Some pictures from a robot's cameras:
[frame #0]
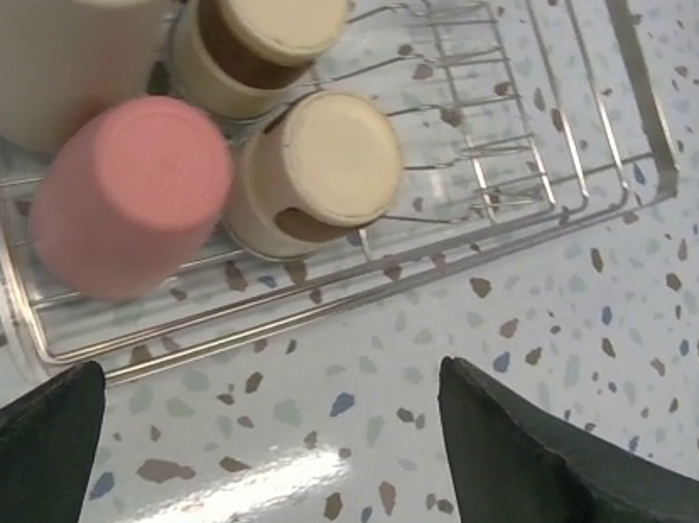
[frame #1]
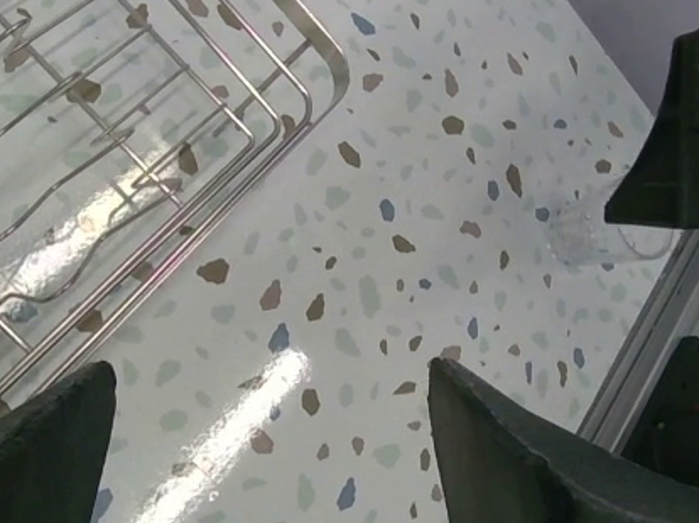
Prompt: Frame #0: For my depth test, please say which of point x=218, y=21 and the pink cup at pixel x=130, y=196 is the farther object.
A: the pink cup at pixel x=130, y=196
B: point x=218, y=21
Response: B

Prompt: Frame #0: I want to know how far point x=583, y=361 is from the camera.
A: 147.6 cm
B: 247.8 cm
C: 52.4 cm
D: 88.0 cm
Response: C

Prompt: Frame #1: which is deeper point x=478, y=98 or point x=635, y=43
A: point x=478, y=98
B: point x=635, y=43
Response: B

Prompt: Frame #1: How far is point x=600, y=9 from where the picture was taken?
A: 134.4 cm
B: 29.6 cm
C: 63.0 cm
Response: C

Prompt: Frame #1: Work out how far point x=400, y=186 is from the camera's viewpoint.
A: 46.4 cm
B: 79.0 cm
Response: A

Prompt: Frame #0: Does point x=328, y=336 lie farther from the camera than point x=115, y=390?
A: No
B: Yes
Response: B

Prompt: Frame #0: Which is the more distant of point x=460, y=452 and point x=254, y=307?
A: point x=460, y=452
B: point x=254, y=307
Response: B

